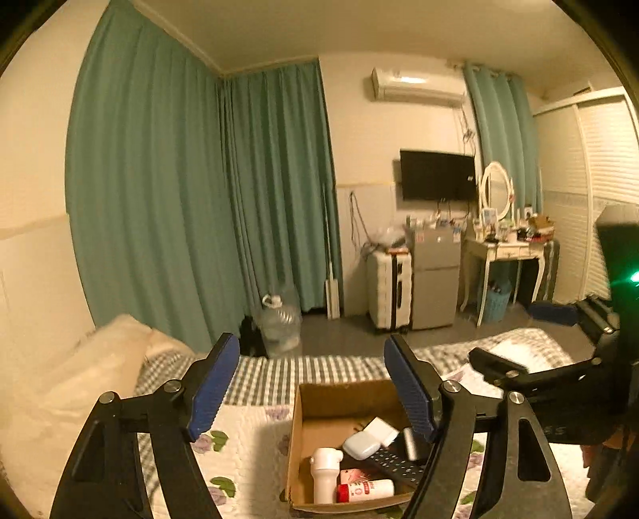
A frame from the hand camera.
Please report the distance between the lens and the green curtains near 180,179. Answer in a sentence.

Seen from the camera, the green curtains near 180,179 lies at a depth of 1.32m.

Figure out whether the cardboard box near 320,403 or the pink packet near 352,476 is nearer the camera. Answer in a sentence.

Of the cardboard box near 320,403 and the pink packet near 352,476, the one nearer the lens is the pink packet.

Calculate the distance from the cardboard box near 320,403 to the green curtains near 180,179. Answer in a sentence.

The estimated distance from the green curtains near 180,179 to the cardboard box near 320,403 is 1.51m.

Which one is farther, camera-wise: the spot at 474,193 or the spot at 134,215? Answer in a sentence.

Checking the spot at 474,193 against the spot at 134,215, the farther from the camera turns out to be the spot at 474,193.

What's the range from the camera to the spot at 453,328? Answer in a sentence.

The estimated depth of the spot at 453,328 from the camera is 1.75m.

